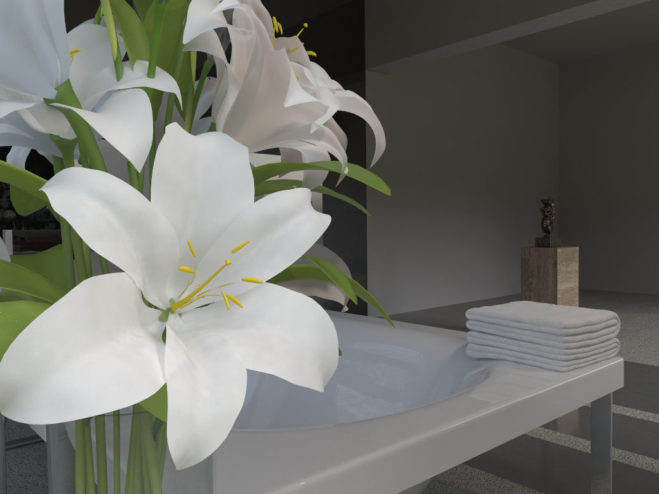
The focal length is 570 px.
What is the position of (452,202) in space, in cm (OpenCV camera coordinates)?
(133, -42, 618)

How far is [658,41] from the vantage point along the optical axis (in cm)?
673

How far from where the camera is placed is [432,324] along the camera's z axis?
5.00 meters

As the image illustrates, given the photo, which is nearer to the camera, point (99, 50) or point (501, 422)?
point (99, 50)

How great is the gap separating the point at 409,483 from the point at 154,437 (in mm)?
676

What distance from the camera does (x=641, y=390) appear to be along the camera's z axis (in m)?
2.99

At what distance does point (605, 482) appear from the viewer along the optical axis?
1.63 metres

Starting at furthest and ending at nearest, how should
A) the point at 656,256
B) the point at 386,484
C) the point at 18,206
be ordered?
1. the point at 656,256
2. the point at 386,484
3. the point at 18,206

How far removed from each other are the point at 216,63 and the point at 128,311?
12.4 inches

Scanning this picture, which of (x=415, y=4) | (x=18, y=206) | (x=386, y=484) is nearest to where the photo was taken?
(x=18, y=206)

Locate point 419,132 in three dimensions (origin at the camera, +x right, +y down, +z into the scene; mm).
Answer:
(912, -1103, 5799)

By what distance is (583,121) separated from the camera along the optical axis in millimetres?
7444

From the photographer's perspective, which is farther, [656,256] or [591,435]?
[656,256]

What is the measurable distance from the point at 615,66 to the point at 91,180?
8033 mm

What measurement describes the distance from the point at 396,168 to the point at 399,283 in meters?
1.13

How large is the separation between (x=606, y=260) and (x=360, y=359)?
621cm

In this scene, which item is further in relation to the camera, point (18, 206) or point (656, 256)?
point (656, 256)

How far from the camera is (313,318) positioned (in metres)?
0.38

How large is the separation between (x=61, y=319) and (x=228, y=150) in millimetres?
159

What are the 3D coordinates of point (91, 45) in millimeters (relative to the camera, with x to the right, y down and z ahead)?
(-187, -153, 448)

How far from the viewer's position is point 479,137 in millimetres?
6488

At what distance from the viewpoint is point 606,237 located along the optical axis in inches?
286

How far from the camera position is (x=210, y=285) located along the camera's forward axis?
39cm
